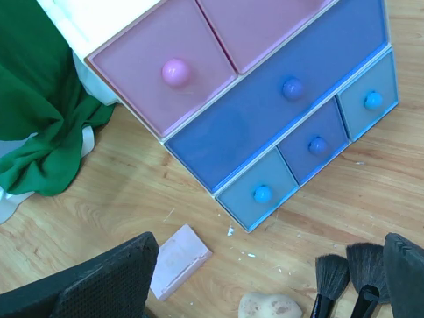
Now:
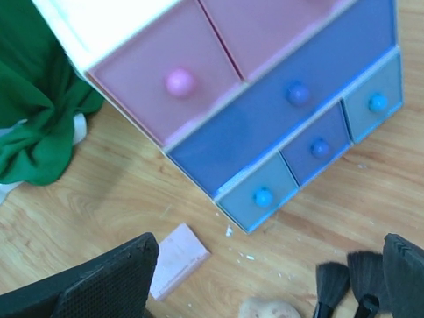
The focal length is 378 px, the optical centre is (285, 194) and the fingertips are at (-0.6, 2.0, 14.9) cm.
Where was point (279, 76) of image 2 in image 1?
[274, 70]
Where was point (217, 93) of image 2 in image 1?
[213, 85]
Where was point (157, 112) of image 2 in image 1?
[154, 101]
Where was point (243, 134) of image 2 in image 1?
[239, 127]
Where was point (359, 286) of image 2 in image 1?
[359, 278]
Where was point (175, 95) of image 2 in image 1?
[172, 84]
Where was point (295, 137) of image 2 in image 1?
[291, 132]
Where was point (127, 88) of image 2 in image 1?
[125, 75]
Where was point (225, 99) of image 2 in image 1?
[220, 91]
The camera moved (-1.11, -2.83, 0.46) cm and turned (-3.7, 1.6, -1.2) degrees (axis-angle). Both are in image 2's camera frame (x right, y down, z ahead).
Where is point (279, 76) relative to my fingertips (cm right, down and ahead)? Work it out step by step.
Match in image 1: (274, 70)
Lens distortion: small
Without the rotation = (274, 70) rotated by (3.7, -1.6, 1.2) degrees = (266, 42)
Parallax in y = 42 - 76 = -34 px
Pixels from centre = 42 - 194 = -152 px
Depth = (focal length * move down - pixels from centre * move ahead) / parallax = (378 * (-2.83) - (-152) * 0.46) / (-34) = (-1069.74 - (-69.92)) / (-34) = -999.82 / (-34) = 29.4 cm
Right of the camera = (x - centre x) * depth / focal length = (279 - 285) * 29.4 / 378 = -0.5 cm
Down from the camera = (y - centre y) * depth / focal length = (76 - 194) * 29.4 / 378 = -9.2 cm
From the fingertips = (right, down, depth) - fingertips = (-0.5, -9.2, 29.4) - (-0.6, 2.0, 14.9) = (0.1, -11.2, 14.5) cm
Between the fingers? no
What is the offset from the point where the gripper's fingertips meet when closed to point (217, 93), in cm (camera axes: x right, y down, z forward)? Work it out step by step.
Match in image 1: (213, 85)
Lens distortion: small
Without the rotation = (213, 85) rotated by (3.7, -1.6, 1.2) degrees = (203, 56)
Parallax in y = 56 - 93 = -37 px
Pixels from centre = 56 - 194 = -138 px
Depth = (focal length * move down - pixels from centre * move ahead) / parallax = (378 * (-2.83) - (-138) * 0.46) / (-37) = (-1069.74 - (-63.48)) / (-37) = -1006.26 / (-37) = 27.2 cm
Right of the camera = (x - centre x) * depth / focal length = (217 - 285) * 27.2 / 378 = -4.9 cm
Down from the camera = (y - centre y) * depth / focal length = (93 - 194) * 27.2 / 378 = -7.3 cm
From the fingertips = (right, down, depth) - fingertips = (-4.9, -7.3, 27.2) - (-0.6, 2.0, 14.9) = (-4.3, -9.3, 12.3) cm
Between the fingers? no
